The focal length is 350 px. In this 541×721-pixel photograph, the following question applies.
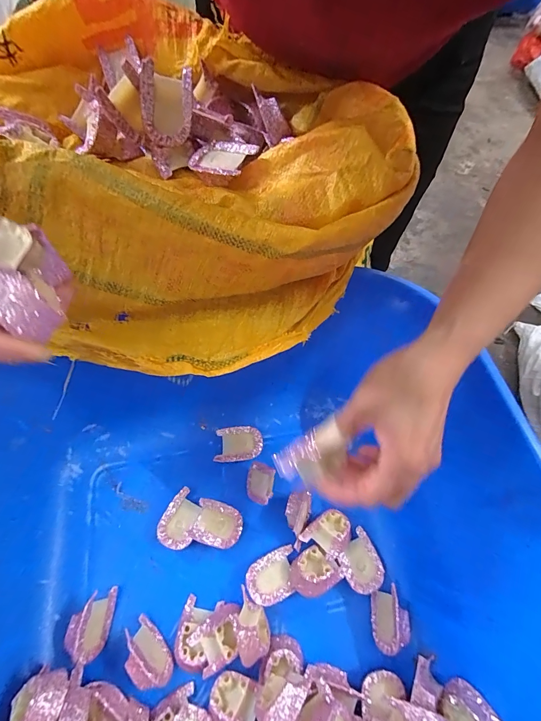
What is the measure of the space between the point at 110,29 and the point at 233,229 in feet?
0.970

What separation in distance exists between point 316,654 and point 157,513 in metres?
0.212

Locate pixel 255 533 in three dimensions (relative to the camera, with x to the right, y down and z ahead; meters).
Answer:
(-0.016, 0.191, 0.383)

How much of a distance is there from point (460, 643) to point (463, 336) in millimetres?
291

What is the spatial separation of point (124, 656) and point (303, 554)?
187 millimetres

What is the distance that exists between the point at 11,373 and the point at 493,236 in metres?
0.428

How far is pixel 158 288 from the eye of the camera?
0.289 m

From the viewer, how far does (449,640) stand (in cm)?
32.1

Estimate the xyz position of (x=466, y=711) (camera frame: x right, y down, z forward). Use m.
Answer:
(0.161, 0.289, 0.286)

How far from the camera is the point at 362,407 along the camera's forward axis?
0.242 metres

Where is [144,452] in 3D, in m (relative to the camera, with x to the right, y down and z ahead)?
(-0.152, 0.112, 0.421)

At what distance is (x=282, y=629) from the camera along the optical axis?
342 millimetres

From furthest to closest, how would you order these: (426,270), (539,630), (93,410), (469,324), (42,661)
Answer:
(426,270)
(93,410)
(42,661)
(539,630)
(469,324)

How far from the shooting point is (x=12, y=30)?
32.3cm

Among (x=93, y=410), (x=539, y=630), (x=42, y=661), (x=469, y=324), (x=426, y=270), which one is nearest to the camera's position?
(x=469, y=324)

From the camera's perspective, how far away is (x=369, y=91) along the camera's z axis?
0.302 meters

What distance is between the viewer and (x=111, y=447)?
41.6cm

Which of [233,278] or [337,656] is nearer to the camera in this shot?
[233,278]

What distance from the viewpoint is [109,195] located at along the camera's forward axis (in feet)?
0.789

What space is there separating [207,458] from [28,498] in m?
0.185

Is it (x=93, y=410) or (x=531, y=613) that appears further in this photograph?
(x=93, y=410)

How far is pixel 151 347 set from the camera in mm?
305

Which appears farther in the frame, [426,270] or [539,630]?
[426,270]
